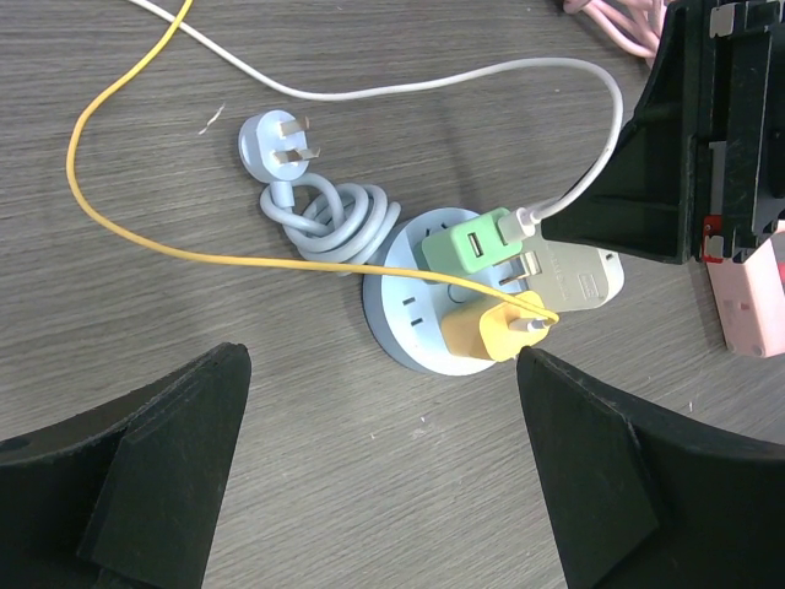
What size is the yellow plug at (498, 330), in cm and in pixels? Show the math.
Physical size ≈ 5.6 cm
Endpoints: (442, 322), (545, 337)
Size in pixels = √((545 - 442)² + (337 - 322)²) = 104 px
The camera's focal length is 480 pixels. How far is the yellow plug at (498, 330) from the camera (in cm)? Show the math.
Depth = focal length · physical size / size in pixels = 480 · 5.6 / 104 = 25.8 cm
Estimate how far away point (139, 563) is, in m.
0.083
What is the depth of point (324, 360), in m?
0.280
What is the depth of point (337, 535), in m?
0.275
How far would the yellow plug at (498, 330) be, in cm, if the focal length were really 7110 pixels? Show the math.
Depth = focal length · physical size / size in pixels = 7110 · 5.6 / 104 = 382.8 cm
